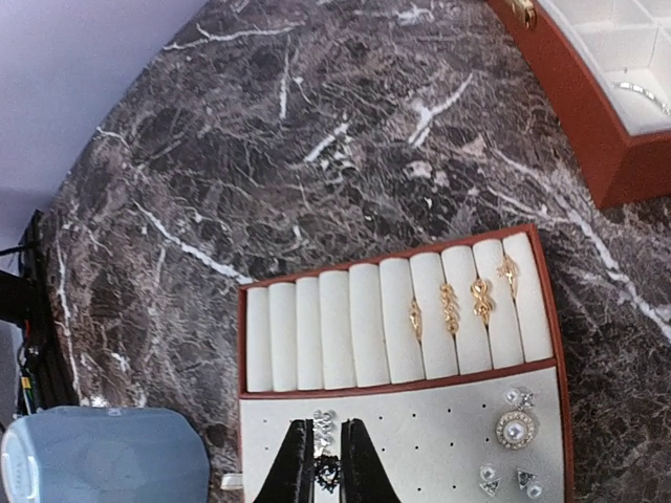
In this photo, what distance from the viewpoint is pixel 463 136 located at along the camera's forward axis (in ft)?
0.635

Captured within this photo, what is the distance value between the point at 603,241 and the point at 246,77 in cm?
31.8

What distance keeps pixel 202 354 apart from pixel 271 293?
7.6 cm

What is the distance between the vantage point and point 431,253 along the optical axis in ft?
0.516

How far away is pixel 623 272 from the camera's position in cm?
13.2

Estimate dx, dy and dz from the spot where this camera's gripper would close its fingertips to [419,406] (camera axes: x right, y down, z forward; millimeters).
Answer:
(38, 11, 42)

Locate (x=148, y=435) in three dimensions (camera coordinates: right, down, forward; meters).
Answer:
(-0.099, 0.102, 0.166)

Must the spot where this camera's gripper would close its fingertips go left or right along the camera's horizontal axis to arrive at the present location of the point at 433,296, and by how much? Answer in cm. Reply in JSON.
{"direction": "right", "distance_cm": 4.7}

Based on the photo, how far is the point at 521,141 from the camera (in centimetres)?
17.7

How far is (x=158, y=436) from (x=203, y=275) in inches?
4.51

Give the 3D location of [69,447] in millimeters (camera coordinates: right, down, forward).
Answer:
(-121, 92, 122)

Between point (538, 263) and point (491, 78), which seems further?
point (491, 78)

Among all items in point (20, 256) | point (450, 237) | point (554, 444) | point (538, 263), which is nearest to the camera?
point (554, 444)

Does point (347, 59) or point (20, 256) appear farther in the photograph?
point (20, 256)

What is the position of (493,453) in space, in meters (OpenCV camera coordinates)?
(0.066, 0.079, 0.115)

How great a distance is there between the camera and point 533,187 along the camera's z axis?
16.6 cm

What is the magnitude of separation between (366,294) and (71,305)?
33.5cm

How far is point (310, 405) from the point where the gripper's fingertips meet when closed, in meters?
0.065

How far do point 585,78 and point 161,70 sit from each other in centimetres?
49.2

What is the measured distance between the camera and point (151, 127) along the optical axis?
365 millimetres

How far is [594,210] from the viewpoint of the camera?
0.483ft

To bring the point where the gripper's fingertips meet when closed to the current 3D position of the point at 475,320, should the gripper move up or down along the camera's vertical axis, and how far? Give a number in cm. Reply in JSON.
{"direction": "up", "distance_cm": 2.4}

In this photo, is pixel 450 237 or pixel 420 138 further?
pixel 420 138

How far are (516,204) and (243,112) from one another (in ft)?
0.758

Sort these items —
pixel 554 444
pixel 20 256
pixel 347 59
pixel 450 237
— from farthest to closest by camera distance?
1. pixel 20 256
2. pixel 347 59
3. pixel 450 237
4. pixel 554 444

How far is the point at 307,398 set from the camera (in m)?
0.157

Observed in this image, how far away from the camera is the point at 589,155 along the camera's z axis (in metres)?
0.139
